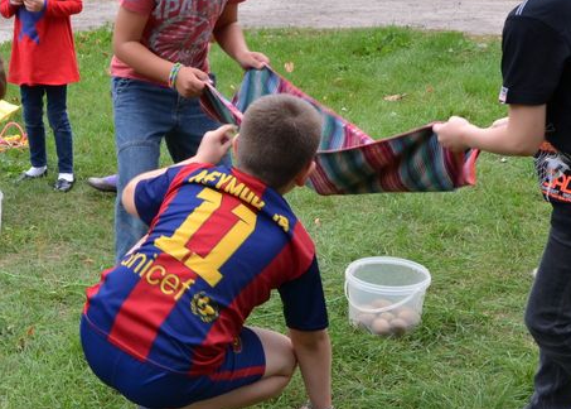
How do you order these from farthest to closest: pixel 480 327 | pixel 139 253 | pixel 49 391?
pixel 480 327
pixel 49 391
pixel 139 253

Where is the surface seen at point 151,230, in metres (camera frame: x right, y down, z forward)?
(-0.42, 0.08, 2.88)

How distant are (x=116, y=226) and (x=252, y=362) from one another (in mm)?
1095

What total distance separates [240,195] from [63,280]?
6.82 feet

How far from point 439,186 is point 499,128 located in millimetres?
480

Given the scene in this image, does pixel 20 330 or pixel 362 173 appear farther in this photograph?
pixel 20 330

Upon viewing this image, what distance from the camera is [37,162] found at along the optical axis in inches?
245

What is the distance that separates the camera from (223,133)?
10.1ft

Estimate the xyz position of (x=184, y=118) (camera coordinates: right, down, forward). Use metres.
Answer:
(-0.43, -0.37, 3.93)

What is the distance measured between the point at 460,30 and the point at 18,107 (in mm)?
5353

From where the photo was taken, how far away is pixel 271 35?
34.5 ft

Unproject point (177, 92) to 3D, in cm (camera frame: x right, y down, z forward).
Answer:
(-45, -46, 383)

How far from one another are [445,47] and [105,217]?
17.0 feet

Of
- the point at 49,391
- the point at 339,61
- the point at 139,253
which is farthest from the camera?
the point at 339,61

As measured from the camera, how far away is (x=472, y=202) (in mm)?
5587

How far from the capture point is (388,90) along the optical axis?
813cm

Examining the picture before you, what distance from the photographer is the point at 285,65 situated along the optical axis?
9.01 meters

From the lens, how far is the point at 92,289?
3.02 m

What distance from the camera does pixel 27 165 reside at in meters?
6.44

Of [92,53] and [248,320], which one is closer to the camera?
[248,320]

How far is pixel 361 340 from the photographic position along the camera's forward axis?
3925 millimetres

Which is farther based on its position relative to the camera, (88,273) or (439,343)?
(88,273)

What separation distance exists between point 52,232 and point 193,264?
108 inches
